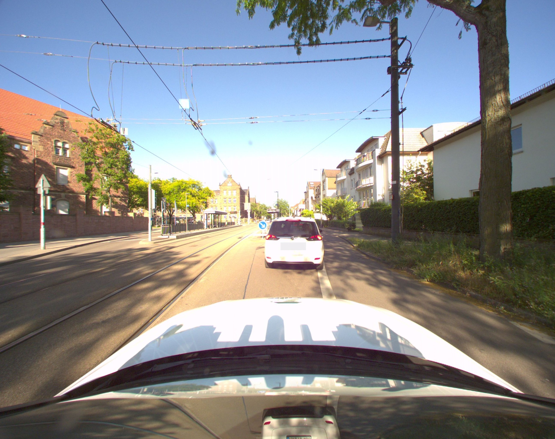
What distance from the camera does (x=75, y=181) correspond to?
31.8 metres

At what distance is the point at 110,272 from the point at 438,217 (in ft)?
44.9

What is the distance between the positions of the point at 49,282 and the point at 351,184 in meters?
34.5

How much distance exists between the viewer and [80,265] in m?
7.79

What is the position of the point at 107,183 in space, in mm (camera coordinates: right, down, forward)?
(-24987, -4933, 29857)

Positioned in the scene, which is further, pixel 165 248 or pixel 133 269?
pixel 165 248

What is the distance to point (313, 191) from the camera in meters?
66.9

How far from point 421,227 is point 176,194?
182 feet

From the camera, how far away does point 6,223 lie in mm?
14277

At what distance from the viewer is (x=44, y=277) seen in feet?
19.8

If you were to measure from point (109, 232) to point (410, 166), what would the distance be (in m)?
33.9

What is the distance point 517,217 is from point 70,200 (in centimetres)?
4662

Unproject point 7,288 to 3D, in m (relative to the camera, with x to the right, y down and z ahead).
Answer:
(-6.78, 1.70, 5.13)

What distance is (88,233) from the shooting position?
2150 cm

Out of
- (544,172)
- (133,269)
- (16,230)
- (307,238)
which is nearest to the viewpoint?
(307,238)

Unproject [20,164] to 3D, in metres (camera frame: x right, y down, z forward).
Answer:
(-34.66, -7.10, 27.58)

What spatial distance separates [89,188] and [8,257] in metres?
27.9

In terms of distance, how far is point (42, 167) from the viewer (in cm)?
2889

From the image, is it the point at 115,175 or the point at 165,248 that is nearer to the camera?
the point at 165,248

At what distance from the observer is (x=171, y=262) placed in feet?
25.7

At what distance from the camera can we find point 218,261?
300 inches

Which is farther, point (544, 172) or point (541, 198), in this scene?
point (544, 172)

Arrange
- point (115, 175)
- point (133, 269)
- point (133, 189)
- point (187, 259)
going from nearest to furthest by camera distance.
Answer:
point (133, 269) → point (187, 259) → point (115, 175) → point (133, 189)
